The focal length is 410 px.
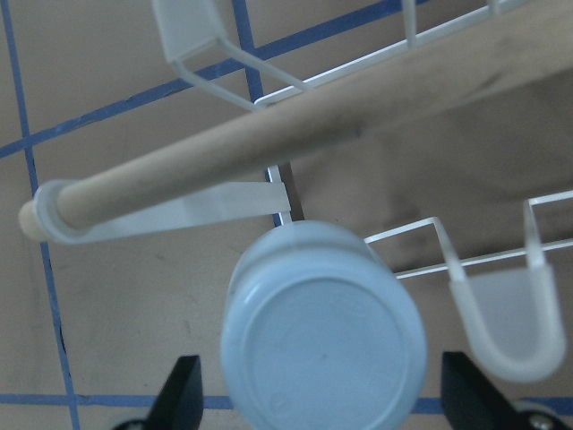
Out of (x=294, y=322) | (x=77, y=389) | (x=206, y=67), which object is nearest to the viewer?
(x=294, y=322)

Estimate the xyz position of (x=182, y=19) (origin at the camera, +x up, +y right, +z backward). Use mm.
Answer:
(55, -31, -119)

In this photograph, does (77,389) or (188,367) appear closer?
(188,367)

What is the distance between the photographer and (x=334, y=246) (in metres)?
0.12

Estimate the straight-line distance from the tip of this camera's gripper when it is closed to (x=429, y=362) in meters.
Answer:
0.12

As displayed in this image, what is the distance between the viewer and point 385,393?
0.11 m

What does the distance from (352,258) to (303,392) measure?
38 millimetres

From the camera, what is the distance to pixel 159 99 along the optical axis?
0.32m

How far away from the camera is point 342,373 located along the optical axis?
4.36 inches

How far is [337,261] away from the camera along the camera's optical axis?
4.46 inches

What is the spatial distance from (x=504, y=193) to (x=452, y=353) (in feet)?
0.40

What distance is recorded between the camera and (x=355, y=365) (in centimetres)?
11.1

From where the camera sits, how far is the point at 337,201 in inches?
10.46

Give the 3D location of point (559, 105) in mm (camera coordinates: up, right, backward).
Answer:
(56, 141, -217)

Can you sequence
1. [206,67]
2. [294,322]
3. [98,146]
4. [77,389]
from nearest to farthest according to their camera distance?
[294,322] → [206,67] → [98,146] → [77,389]

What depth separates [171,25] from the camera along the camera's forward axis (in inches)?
4.73

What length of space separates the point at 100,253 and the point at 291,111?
31.5 cm

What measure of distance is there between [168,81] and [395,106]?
272mm

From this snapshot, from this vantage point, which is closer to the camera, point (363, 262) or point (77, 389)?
point (363, 262)

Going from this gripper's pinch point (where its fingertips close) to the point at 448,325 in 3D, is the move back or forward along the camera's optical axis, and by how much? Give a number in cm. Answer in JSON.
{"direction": "forward", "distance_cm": 8.3}

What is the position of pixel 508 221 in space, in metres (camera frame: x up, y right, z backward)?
(-0.005, 0.120, -0.229)

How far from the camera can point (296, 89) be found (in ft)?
0.89

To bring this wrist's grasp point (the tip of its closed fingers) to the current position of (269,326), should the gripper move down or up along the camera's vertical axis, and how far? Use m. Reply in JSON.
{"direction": "up", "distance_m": 0.029}

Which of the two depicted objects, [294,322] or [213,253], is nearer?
[294,322]

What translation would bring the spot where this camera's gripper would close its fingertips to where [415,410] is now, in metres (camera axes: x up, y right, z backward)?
(-0.062, 0.065, -0.094)

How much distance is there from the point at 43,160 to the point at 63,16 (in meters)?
0.13
